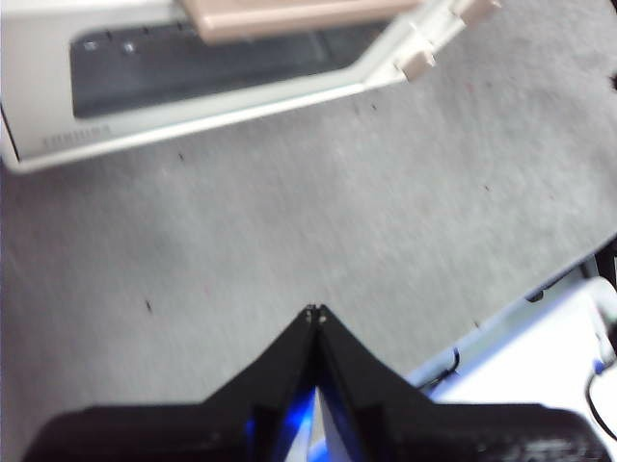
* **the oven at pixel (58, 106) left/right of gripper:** Left.
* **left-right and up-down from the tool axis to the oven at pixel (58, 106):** Left 5.5 in and up 2.0 in.
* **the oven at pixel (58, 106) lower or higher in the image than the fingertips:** Higher.
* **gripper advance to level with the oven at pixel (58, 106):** 5.5 in.
